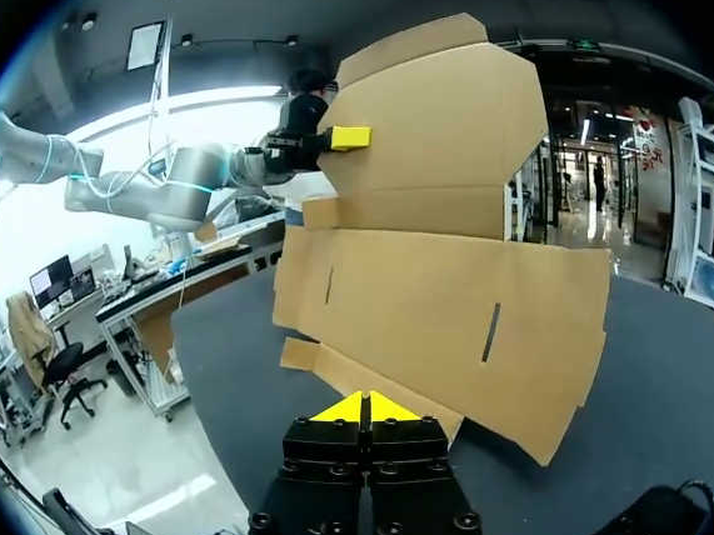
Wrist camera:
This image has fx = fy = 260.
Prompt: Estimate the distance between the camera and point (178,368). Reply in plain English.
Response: The depth at point (178,368) is 47.2 in.

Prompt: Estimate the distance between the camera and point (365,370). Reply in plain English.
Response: The depth at point (365,370) is 9.8 in.

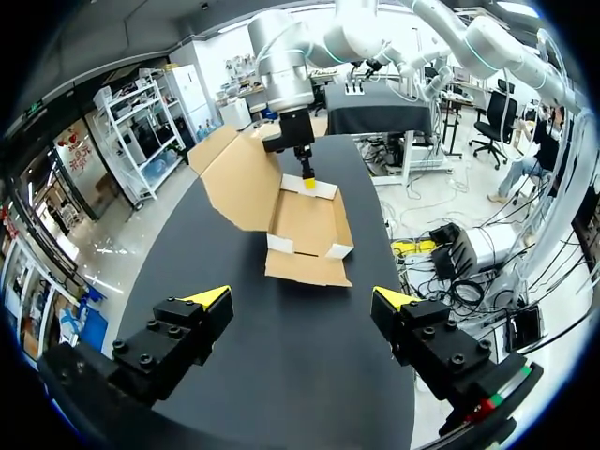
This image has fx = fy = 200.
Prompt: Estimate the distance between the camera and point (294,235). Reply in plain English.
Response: The depth at point (294,235) is 15.2 in.

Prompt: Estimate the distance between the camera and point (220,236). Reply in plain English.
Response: The depth at point (220,236) is 19.0 in.

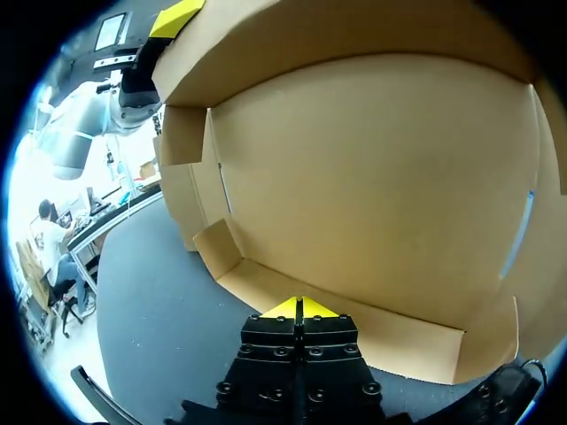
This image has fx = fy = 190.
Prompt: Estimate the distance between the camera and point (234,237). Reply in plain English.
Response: The depth at point (234,237) is 6.5 in.

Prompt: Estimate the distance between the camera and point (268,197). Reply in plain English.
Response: The depth at point (268,197) is 4.9 in.

